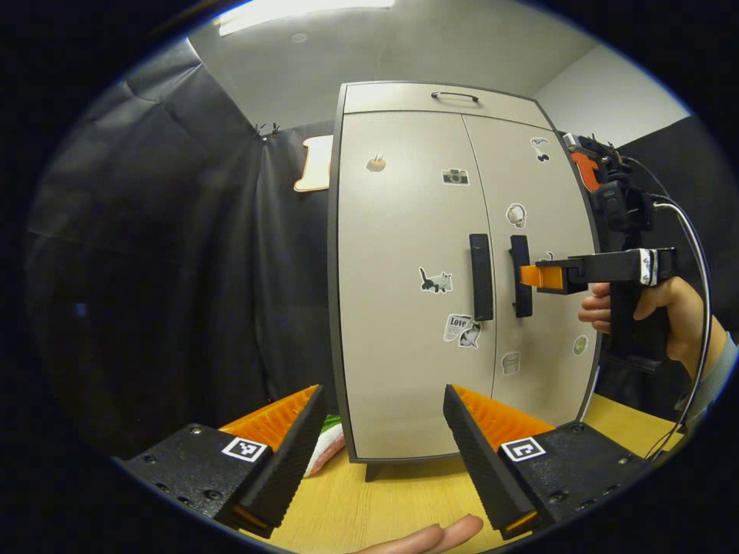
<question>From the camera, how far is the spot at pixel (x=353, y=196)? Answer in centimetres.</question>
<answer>39.3 centimetres</answer>
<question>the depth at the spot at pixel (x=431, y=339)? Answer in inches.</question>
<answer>14.5 inches</answer>
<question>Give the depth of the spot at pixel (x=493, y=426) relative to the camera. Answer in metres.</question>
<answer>0.082 metres</answer>
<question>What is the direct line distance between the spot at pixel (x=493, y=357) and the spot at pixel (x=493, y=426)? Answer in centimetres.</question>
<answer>32.3 centimetres</answer>
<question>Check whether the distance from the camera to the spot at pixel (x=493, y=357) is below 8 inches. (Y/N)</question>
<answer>N</answer>
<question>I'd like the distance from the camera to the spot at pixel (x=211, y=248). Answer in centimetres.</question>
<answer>65.2 centimetres</answer>
